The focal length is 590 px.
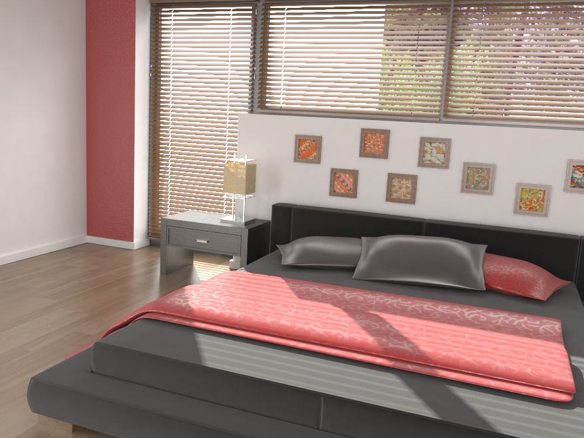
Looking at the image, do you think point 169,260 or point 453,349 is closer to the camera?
point 453,349

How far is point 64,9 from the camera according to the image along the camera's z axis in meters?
4.62

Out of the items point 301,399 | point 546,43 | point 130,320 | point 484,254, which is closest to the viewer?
point 301,399

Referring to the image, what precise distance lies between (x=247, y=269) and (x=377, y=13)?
2114 mm

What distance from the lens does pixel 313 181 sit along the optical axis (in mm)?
4250

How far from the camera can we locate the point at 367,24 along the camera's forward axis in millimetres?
4212

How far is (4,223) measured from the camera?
431 centimetres

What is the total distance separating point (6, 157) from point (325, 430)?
3.41 meters

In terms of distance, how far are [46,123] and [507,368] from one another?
3896 mm

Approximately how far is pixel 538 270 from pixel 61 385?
2467 millimetres

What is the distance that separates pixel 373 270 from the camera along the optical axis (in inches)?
130

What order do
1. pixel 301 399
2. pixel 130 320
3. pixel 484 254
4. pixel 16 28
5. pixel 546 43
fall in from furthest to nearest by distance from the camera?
pixel 16 28 → pixel 546 43 → pixel 484 254 → pixel 130 320 → pixel 301 399

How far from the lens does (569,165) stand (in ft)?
11.9

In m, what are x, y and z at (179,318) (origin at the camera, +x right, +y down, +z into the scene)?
(-0.47, 0.42, 2.47)

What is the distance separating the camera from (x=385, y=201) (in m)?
4.08

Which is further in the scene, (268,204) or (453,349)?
(268,204)

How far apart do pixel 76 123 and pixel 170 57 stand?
97 cm

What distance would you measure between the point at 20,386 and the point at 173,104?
9.81 feet

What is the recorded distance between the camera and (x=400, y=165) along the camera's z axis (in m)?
4.01

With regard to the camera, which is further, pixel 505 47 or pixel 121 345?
pixel 505 47

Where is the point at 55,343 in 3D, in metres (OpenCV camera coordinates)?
(-1.20, 0.63, 2.96)

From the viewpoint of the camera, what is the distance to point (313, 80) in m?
4.43

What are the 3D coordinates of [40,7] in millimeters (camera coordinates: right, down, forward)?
(-1908, -1605, 4397)
